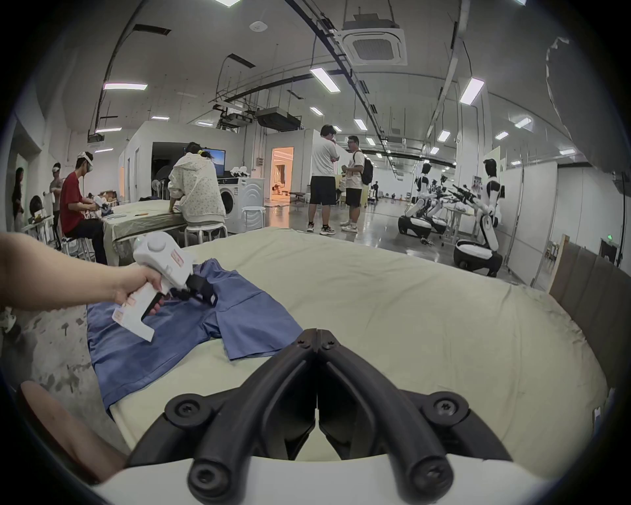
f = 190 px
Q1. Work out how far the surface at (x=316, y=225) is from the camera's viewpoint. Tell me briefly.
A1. Around 3.50 meters.

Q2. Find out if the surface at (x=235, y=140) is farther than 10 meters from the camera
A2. No.

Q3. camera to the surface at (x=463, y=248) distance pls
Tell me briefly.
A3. The camera is 2.00 meters from the surface at (x=463, y=248).

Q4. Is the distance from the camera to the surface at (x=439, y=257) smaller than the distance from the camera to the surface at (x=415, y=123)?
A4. Yes.

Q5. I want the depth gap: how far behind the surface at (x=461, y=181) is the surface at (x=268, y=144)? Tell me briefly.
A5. Looks like 2.77 meters.

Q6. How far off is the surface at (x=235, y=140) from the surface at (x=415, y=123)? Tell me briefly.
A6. That's roughly 7.68 meters.

